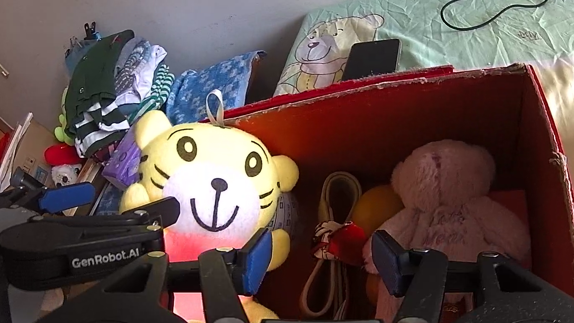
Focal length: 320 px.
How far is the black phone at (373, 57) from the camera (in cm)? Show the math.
True span: about 7.2 cm
Opposite edges: (346, 62), (399, 54)
Span in the image = sqrt((399 - 346)^2 + (62 - 54)^2) = 54 px
Depth = focal length * true span / span in the image = 320 * 7.2 / 54 = 42.7 cm
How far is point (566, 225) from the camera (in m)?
0.11
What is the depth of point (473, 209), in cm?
17.1
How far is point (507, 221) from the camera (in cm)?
16.0
